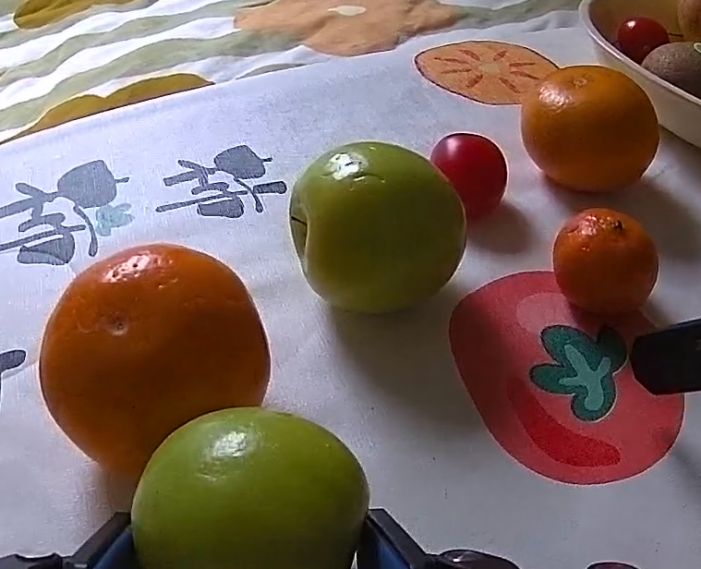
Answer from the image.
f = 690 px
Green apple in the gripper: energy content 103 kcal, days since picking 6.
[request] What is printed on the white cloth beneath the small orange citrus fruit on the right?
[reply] A red tomato with a green leafy top is printed there.
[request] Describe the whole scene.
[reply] Several fruits, including green apples and orange citrus fruits, are spread out on a white cloth with printed designs, along with a small round red item. One green apple sits between the dark jaws of a gripper at the bottom. A pale bowl holding more produce is partly visible in the top right corner, and a colorful patterned fabric lies behind.
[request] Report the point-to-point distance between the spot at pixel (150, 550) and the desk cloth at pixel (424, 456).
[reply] About 8.8 centimeters, straight-line.
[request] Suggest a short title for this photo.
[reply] Gripper Among Apples and Oranges
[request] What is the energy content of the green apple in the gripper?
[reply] 103 kcal
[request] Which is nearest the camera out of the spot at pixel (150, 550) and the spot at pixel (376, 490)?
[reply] Should be the spot at pixel (150, 550).
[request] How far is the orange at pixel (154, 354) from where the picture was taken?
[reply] Around 15.6 centimeters.
